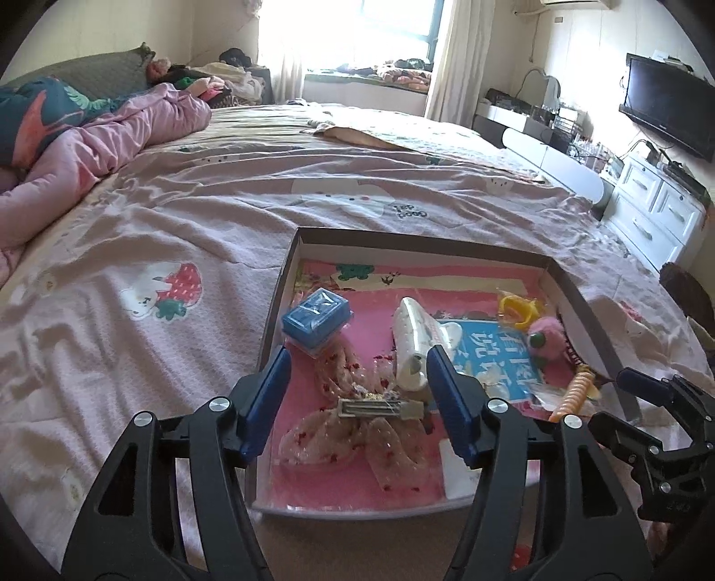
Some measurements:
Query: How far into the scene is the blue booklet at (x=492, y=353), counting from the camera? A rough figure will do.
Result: ~204 mm
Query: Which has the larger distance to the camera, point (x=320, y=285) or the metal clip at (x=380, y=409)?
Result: Point (x=320, y=285)
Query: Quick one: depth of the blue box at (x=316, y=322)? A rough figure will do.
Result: ~177 mm
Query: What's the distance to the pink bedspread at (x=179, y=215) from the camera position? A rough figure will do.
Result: ~304 mm
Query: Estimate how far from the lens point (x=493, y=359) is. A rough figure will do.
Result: ~200 mm
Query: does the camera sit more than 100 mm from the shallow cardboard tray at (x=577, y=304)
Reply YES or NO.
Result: YES
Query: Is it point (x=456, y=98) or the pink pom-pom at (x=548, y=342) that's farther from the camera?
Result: Point (x=456, y=98)
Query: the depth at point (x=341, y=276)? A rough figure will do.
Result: ~256 mm
